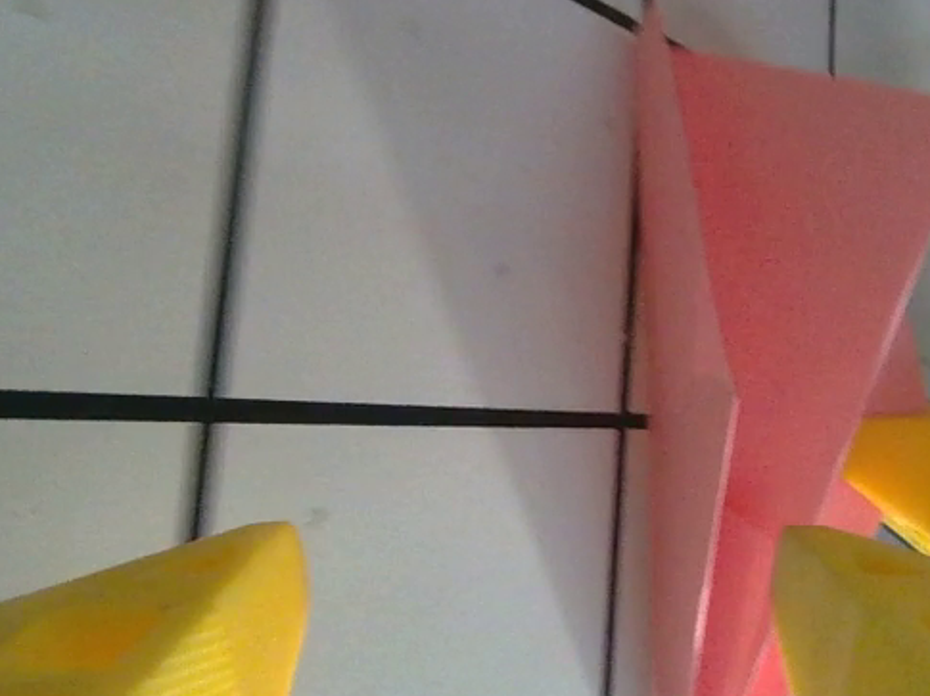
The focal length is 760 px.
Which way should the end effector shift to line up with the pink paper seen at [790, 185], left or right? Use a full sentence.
To bring the tool in line with the pink paper seen at [790, 185], nudge it right.
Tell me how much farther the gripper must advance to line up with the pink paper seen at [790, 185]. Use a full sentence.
The along-axis distance from the fingertips to the pink paper seen at [790, 185] works out to 11.2cm.
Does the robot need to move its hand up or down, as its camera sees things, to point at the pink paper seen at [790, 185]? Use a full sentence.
For the fingers to point right at the pink paper seen at [790, 185], the wrist-cam view says move up.
